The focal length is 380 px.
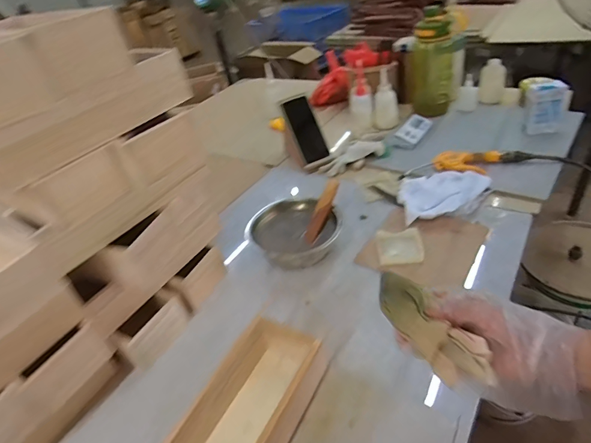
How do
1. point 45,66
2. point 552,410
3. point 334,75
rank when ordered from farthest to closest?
point 334,75 → point 45,66 → point 552,410

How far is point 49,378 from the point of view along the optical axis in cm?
46.8

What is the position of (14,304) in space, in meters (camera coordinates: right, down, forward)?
(-0.311, 0.092, 0.422)

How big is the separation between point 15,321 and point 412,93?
1.134 metres

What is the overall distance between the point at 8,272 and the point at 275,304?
0.350m

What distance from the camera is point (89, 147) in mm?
441

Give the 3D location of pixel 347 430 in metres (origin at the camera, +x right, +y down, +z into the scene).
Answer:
(0.061, 0.244, 0.446)

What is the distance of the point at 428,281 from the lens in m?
0.635

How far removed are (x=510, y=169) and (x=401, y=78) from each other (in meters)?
0.477

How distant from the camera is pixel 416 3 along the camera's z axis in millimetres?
1992

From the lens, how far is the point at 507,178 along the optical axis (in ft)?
2.816

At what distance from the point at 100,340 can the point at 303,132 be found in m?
0.668

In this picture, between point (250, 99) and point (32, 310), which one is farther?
point (250, 99)

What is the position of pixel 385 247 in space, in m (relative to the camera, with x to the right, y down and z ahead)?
(0.157, 0.046, 0.666)

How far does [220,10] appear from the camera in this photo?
1.840 meters

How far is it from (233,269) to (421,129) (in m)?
0.652

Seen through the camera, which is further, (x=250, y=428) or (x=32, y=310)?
(x=250, y=428)

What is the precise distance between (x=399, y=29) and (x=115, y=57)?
77.85 inches

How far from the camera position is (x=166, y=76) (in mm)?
502

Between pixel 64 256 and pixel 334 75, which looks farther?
pixel 334 75

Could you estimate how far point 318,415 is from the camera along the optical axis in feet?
1.536

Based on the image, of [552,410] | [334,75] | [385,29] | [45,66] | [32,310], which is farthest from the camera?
[385,29]

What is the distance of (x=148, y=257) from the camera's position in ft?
1.764
